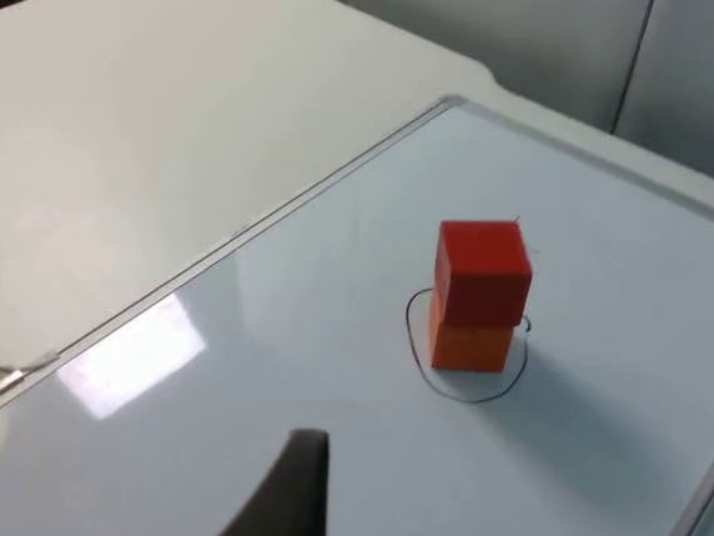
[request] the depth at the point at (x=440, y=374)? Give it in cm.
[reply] 51.9cm or so.
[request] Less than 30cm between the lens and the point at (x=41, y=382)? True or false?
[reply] False
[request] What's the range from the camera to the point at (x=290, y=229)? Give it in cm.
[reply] Looks like 62.8cm.
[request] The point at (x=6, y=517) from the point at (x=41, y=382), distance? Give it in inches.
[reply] Approximately 3.9in.
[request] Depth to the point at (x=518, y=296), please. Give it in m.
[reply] Somewhere near 0.462m.
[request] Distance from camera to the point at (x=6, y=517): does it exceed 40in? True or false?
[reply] False
